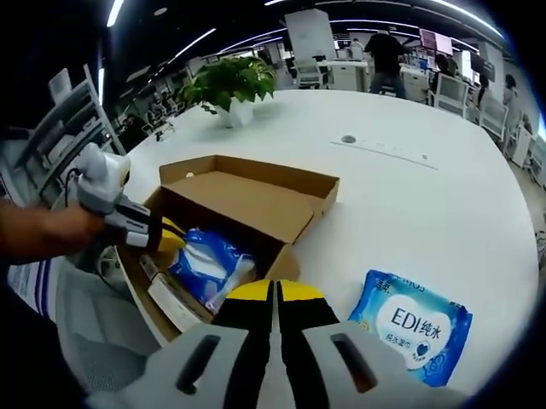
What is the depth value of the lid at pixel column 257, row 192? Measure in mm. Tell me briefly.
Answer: Its depth is about 298 millimetres.
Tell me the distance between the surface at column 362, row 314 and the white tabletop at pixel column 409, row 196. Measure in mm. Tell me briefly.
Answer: Just about 238 millimetres.
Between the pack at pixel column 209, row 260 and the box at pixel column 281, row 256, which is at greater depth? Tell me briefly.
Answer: The pack is deeper.
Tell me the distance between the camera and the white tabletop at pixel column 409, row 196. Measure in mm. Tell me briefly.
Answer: Around 261 millimetres.
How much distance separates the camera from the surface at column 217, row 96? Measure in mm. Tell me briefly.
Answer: It's 521 millimetres away.
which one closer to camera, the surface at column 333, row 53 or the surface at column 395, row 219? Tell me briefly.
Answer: The surface at column 395, row 219 is closer.
